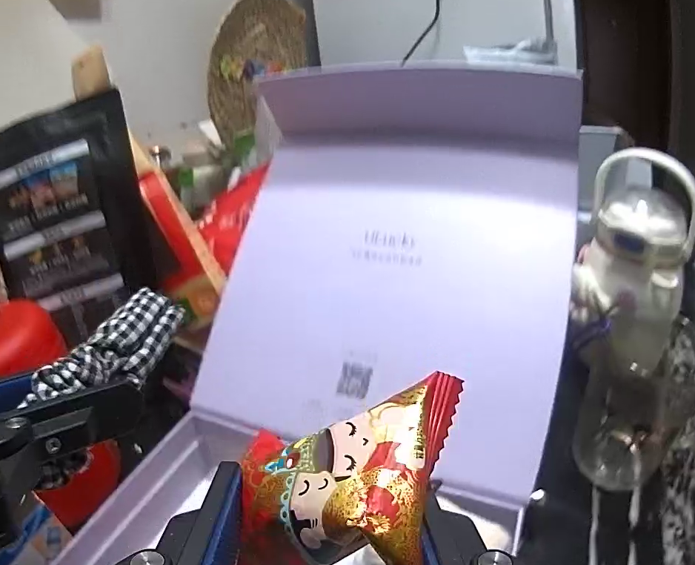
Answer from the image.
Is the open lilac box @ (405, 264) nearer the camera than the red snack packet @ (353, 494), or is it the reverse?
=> the red snack packet
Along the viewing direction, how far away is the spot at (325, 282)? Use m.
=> 0.289 meters
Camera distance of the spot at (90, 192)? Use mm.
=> 283 millimeters
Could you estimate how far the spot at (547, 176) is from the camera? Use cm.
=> 26.6 centimeters
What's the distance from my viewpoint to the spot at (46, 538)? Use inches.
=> 7.8 inches
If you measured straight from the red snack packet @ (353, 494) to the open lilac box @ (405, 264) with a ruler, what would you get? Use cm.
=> 20.1 centimeters
